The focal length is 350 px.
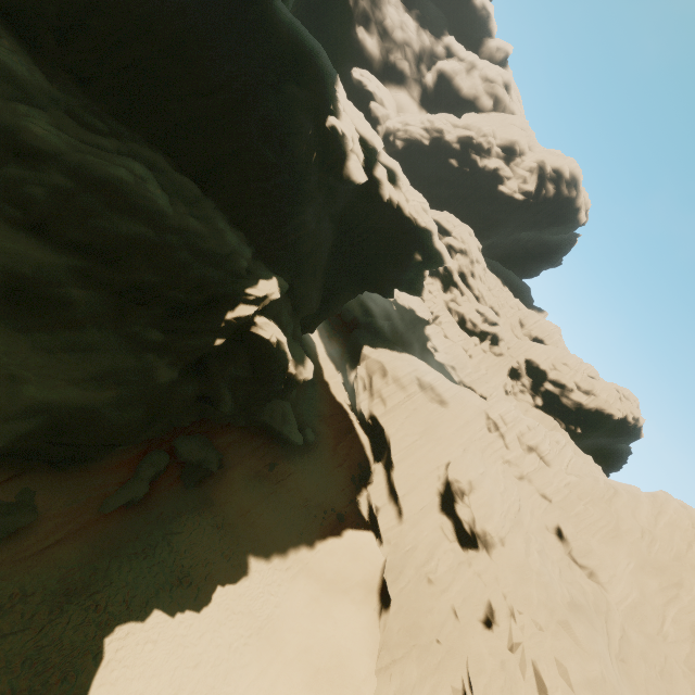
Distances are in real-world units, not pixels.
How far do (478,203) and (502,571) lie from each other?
63.7 meters

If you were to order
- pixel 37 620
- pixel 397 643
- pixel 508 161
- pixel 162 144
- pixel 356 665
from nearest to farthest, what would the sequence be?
pixel 37 620, pixel 162 144, pixel 356 665, pixel 397 643, pixel 508 161

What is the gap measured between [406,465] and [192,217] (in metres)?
26.0

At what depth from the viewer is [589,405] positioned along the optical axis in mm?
46281

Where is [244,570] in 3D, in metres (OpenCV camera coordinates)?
(-6.25, 13.59, 21.16)

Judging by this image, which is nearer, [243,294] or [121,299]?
[121,299]

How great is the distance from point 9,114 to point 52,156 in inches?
59.9

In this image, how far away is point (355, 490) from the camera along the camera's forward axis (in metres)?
31.6

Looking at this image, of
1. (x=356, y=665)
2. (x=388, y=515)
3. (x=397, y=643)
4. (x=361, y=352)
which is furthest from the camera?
(x=361, y=352)

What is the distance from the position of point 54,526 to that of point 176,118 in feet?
63.0

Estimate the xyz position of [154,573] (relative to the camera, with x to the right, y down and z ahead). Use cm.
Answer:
(-960, 1128, 1731)

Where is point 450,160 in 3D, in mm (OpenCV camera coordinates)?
(19472, -35544, 65938)

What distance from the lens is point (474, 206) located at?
68.2 meters

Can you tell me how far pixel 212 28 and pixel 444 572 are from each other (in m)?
34.3

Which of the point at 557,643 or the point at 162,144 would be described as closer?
the point at 162,144

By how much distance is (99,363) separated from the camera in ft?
39.9

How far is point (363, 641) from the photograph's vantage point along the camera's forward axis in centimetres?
2072

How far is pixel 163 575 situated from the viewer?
17656mm

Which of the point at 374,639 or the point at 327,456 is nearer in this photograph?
the point at 374,639

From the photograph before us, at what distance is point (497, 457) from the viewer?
1341 inches

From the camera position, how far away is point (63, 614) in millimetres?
13742

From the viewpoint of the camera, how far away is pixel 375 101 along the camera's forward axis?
66438mm

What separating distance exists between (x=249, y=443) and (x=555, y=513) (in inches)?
1024
